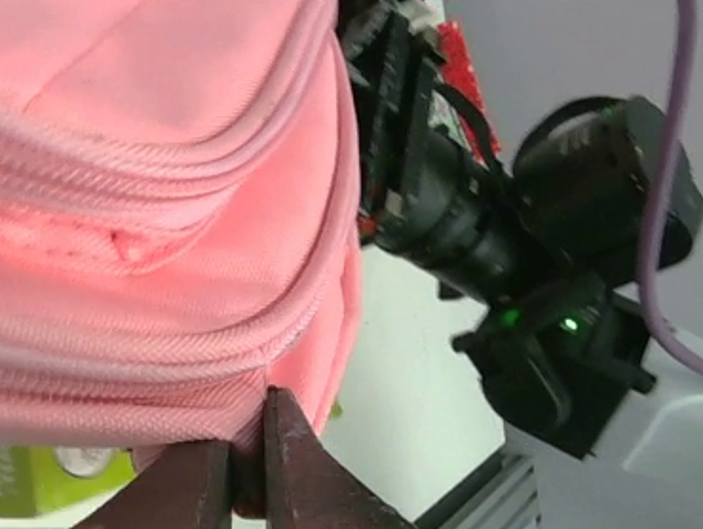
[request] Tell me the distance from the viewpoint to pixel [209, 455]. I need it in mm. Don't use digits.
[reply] one hundred two millimetres
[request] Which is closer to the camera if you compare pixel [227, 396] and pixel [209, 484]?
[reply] pixel [209, 484]
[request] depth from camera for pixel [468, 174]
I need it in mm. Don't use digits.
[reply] three hundred forty-eight millimetres
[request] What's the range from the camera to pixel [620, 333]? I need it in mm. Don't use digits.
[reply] three hundred eighty millimetres
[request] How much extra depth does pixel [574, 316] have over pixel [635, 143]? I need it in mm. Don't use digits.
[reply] fifty-one millimetres
